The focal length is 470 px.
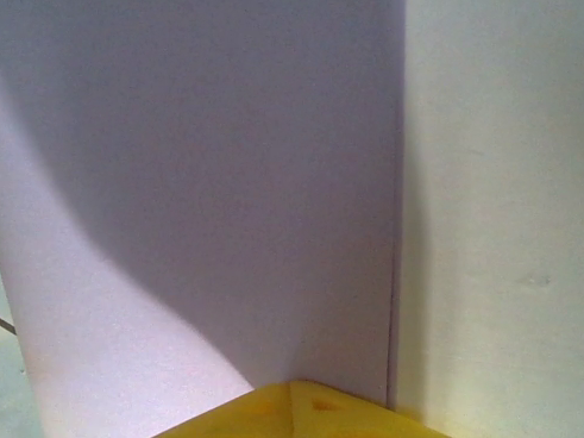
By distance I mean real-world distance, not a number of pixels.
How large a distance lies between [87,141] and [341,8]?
0.243ft

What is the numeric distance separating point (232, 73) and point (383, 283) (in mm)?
43

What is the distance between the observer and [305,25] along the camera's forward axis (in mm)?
70

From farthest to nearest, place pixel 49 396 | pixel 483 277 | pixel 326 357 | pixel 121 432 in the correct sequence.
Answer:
pixel 49 396 → pixel 121 432 → pixel 326 357 → pixel 483 277

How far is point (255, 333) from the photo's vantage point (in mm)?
94

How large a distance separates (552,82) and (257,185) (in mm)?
47

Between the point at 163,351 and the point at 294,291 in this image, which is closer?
the point at 294,291

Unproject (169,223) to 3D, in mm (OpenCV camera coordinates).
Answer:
(-27, 1, 101)

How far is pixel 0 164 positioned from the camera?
14.6 cm

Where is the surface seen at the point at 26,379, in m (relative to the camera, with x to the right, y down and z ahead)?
(-0.106, 0.064, 0.182)

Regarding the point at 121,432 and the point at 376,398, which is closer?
the point at 376,398

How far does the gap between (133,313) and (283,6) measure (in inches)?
3.32

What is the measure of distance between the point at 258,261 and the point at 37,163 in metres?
0.083

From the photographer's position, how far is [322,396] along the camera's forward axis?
3.18 inches

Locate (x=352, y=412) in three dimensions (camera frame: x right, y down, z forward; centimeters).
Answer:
(1.0, 3.1, 7.5)

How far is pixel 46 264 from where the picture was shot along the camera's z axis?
14.4 cm

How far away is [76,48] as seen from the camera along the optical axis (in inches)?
4.19

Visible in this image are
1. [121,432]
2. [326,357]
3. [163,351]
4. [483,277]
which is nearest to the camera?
[483,277]

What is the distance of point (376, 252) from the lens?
0.073 metres

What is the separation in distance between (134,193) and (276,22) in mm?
53

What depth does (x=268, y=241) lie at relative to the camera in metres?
0.085

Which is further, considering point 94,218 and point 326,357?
point 94,218

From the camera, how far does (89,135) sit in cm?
11.2
